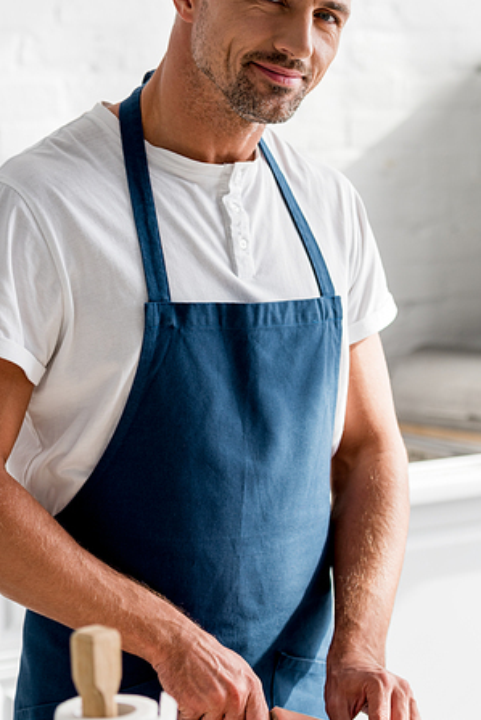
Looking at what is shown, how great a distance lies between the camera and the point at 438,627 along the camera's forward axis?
2.98m

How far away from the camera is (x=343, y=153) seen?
3470mm

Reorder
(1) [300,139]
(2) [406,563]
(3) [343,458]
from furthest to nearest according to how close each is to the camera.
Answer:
(1) [300,139]
(2) [406,563]
(3) [343,458]

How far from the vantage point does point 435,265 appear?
364 centimetres

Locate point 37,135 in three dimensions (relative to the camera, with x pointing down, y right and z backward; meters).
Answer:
(-0.47, -0.43, -3.07)

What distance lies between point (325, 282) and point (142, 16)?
151 cm

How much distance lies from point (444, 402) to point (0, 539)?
6.41ft

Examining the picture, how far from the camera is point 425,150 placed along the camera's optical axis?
3.60m

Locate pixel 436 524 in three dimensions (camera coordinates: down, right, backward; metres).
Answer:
(0.33, 0.40, -2.93)

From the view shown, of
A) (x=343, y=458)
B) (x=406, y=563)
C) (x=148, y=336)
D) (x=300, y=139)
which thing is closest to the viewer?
(x=148, y=336)

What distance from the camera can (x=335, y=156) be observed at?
11.3ft

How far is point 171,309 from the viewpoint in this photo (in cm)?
167

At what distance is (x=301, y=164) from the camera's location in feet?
6.31

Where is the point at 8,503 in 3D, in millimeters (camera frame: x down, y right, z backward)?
(154, -248, -1555)

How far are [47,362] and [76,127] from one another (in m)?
0.31

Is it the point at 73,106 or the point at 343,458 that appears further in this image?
the point at 73,106

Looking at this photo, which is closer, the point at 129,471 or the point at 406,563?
the point at 129,471

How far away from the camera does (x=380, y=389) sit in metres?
1.97

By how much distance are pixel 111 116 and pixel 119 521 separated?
493 mm

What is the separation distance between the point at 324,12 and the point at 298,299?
348 mm

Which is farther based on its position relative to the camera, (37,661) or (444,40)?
(444,40)

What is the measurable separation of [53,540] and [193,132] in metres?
0.53

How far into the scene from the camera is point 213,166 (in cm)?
177
